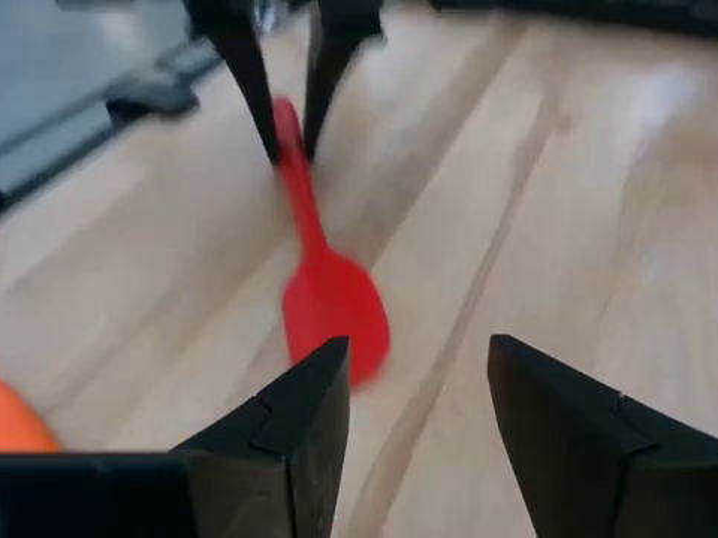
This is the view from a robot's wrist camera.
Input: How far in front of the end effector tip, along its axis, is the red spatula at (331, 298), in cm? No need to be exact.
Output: 8 cm.
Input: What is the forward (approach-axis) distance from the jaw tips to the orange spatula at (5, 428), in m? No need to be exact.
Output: 0.03 m.
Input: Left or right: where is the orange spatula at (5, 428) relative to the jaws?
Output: Left.
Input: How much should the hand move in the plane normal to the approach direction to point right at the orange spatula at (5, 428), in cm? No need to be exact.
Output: Left 13 cm / down 5 cm.
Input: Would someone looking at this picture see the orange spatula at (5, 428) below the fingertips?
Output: Yes.
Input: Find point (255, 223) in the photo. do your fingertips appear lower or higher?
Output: Lower.
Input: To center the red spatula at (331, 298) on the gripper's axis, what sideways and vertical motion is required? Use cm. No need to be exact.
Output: Left 3 cm / down 2 cm.
